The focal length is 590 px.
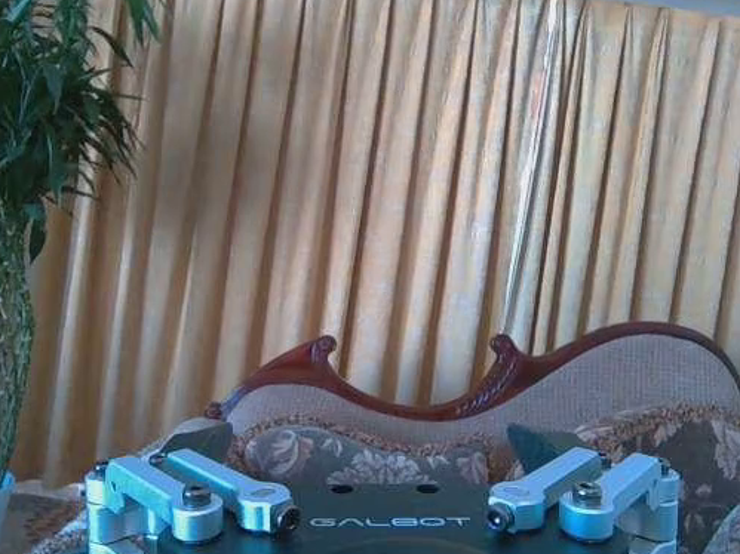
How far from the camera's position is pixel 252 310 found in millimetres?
2370

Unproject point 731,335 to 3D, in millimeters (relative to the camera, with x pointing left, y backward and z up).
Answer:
(-1505, -2481, -246)

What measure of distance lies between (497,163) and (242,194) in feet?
3.41

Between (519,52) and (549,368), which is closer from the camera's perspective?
(549,368)

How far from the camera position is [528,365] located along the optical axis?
6.171 feet

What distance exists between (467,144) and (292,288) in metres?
0.92

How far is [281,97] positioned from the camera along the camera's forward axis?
2.37 metres

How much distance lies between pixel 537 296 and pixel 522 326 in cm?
13.8

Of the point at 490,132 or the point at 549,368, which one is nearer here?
the point at 549,368

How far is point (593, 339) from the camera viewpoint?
190.1 centimetres

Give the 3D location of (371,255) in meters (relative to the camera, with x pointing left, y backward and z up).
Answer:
(-0.003, -2.376, 0.085)

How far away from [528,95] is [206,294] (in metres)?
1.54

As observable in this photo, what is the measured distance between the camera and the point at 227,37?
7.727 ft

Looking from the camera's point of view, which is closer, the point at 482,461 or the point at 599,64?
the point at 482,461

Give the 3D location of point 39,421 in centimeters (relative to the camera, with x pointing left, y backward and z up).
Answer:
(134.6, -227.8, -58.8)

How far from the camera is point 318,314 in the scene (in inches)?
93.50

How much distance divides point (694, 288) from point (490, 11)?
1420 millimetres

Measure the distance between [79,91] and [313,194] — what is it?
955 millimetres

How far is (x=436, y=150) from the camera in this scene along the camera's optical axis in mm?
2400

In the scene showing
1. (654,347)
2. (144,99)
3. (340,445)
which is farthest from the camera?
(144,99)

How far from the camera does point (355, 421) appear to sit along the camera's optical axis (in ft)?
5.66

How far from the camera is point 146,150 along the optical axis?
2327mm

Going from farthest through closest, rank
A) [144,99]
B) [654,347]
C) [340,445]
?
[144,99], [654,347], [340,445]
